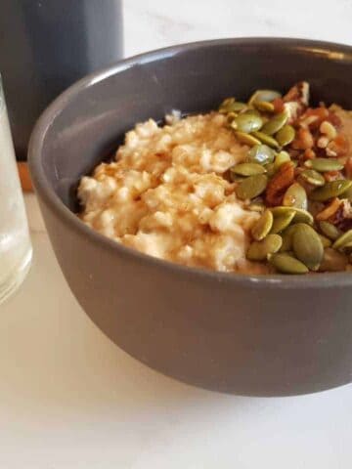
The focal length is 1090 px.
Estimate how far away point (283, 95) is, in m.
0.360
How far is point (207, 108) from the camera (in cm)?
36.0
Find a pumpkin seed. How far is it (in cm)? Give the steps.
Pixel: (307, 245)
Edges: (299, 223), (316, 269)
Apparent size = sqrt((316 - 299)^2 + (269 - 223)^2) = 49 px
True size: about 1.3 cm
Depth = focal length * true size / apparent size = 1090 * 1.3 / 49 = 28.9 cm
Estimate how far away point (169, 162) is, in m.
0.326
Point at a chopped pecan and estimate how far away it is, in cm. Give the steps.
Pixel: (280, 184)
Edges: (269, 204), (290, 161)
Apparent size = sqrt((290 - 269)^2 + (204 - 161)^2) = 48 px
True size: about 1.4 cm
Depth = focal length * true size / apparent size = 1090 * 1.4 / 48 = 31.8 cm
